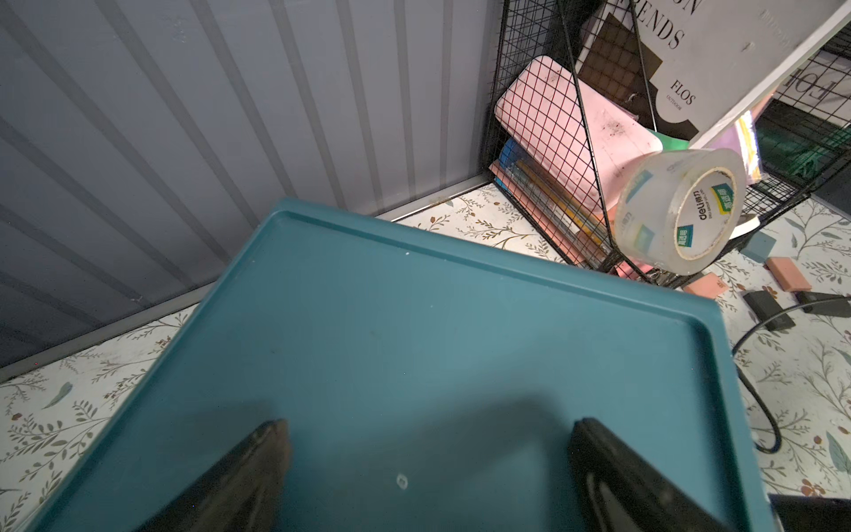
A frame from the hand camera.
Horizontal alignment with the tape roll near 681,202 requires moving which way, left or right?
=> Right.
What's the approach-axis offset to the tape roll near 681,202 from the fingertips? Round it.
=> 19 centimeters.
